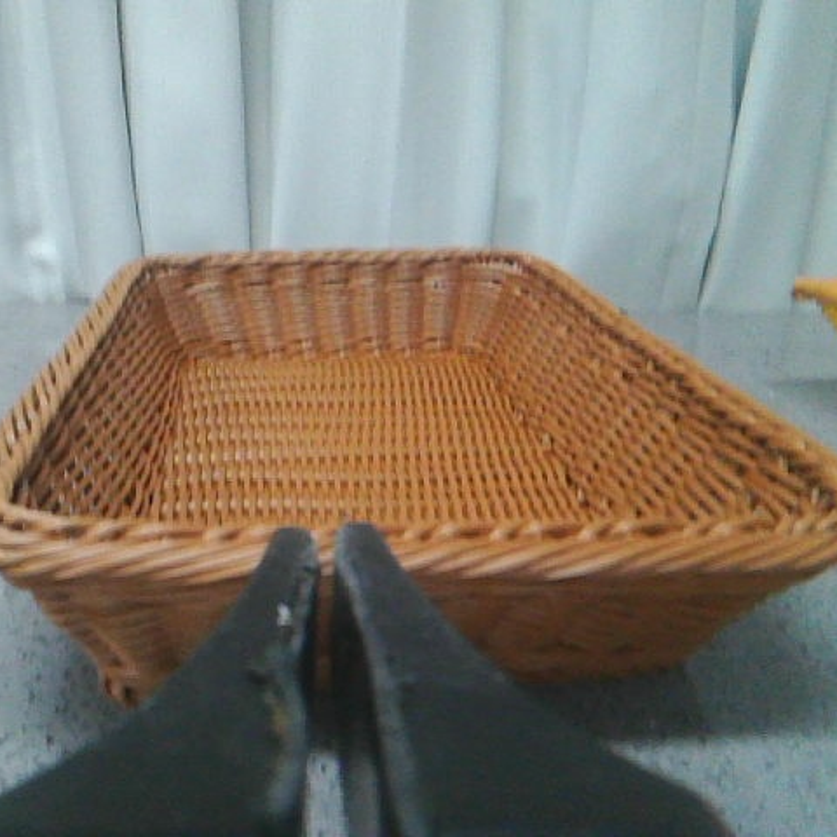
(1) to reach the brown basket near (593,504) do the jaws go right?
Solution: yes
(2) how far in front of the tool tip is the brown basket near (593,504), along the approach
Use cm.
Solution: around 19.6 cm
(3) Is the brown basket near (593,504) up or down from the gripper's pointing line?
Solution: down
